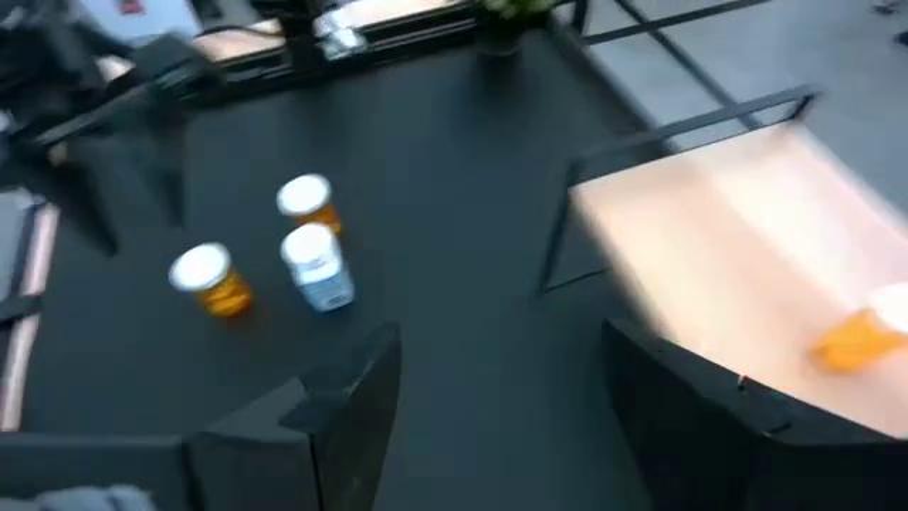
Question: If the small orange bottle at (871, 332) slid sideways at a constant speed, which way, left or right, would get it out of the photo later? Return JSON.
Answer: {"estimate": "left"}

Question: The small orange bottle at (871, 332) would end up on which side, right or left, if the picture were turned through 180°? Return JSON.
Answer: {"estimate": "left"}

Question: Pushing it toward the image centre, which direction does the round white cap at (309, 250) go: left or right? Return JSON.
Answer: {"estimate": "right"}

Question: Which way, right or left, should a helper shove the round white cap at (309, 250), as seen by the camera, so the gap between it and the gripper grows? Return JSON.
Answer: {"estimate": "left"}

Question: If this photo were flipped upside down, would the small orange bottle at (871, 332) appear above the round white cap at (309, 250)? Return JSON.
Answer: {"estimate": "yes"}

